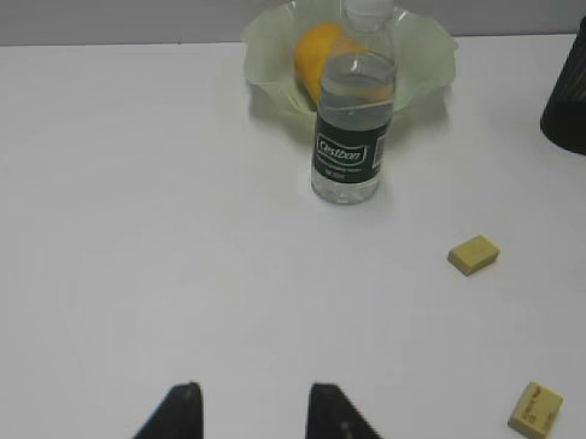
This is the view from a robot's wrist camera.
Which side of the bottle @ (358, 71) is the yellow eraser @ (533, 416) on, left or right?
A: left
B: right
B
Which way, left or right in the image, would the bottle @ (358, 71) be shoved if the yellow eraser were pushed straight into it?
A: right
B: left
B
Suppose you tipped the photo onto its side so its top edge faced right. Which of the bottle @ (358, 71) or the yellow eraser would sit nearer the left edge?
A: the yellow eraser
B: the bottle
A
